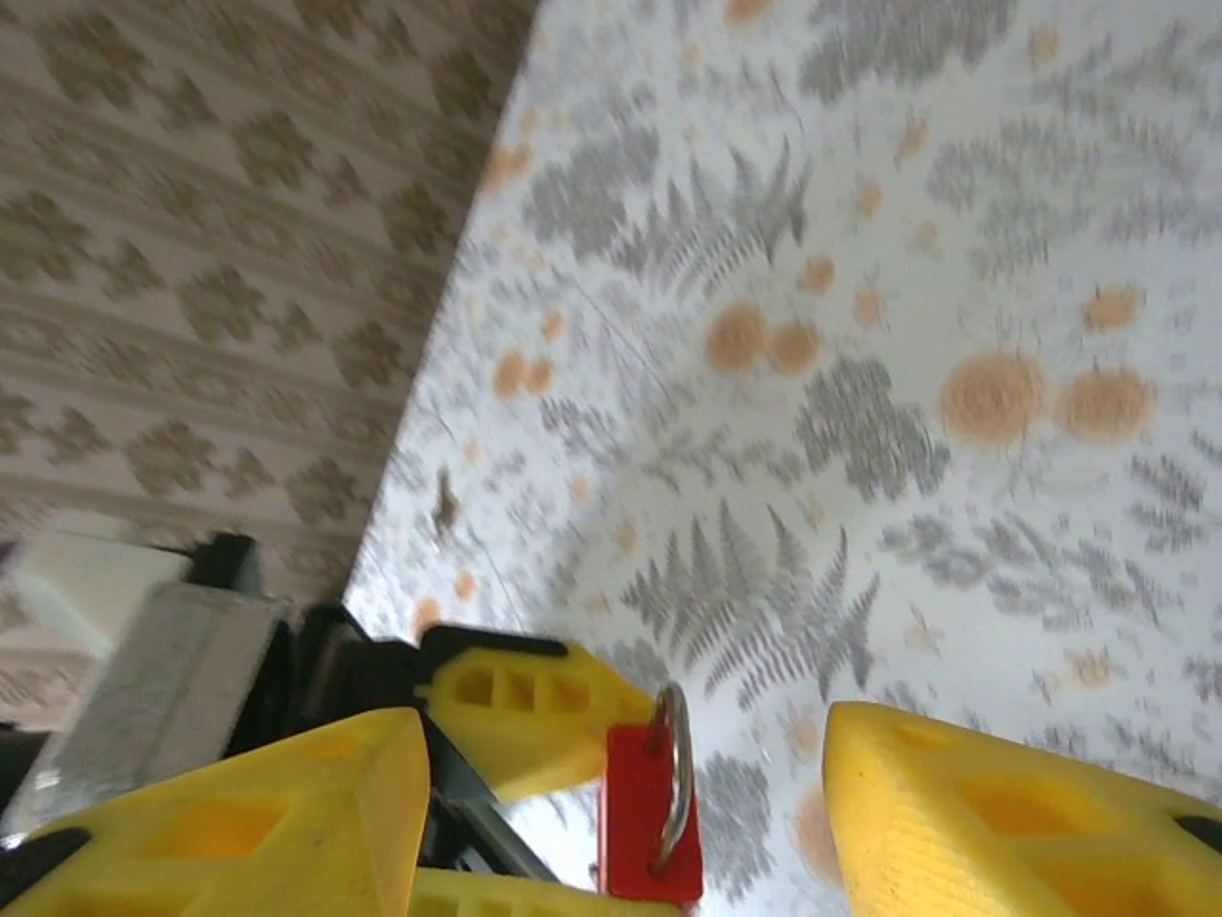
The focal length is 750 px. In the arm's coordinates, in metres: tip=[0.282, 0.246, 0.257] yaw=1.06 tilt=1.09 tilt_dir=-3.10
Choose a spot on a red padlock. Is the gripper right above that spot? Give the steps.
Red padlock: pixel (652, 860)
Where the gripper would land: (1129, 755)
Error right in the picture ≈ -0.054 m
Error up in the picture ≈ -0.020 m
Picture right, in the arm's axes = (cos(yaw), sin(yaw)) = (cos(1.06), sin(1.06)) = (0.489, 0.872)
Picture up, in the arm's axes = (-sin(yaw), cos(yaw)) = (-0.872, 0.489)
Move = error right * picture right + error up * picture up = -0.054 * (0.489, 0.872) + (-0.020) * (-0.872, 0.489) = (-0.009, -0.057) m
Goal = tip + move = (0.282, 0.246) + (-0.009, -0.057) = (0.273, 0.189) m
Length of the move = sqrt((-0.009)^2 + (-0.057)^2) = 0.058 m
Lined up (within 0.02 m)? 0.058 >= 0.02, so no
